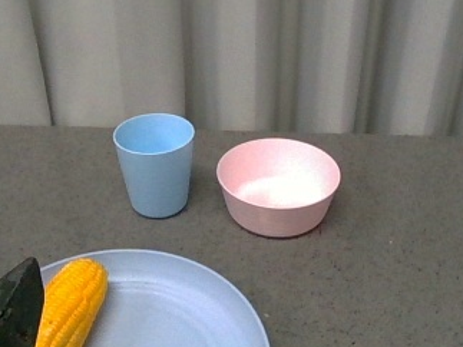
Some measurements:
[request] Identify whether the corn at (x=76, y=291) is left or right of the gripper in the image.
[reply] Left
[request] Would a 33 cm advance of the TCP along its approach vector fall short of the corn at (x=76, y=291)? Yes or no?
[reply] No
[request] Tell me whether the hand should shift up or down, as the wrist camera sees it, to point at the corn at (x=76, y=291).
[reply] Down
